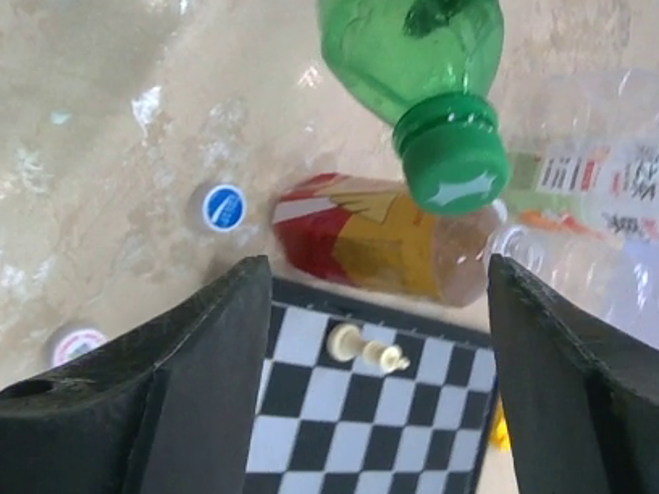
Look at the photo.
Question: Image-space vertical direction needed to move the green bottle onto the green cap located at 448,144: up or down?
1) down
2) up
Answer: 1)

Question: Does the claw lie to the left of the green cap located at 448,144 here?
1) Yes
2) No
Answer: 1)

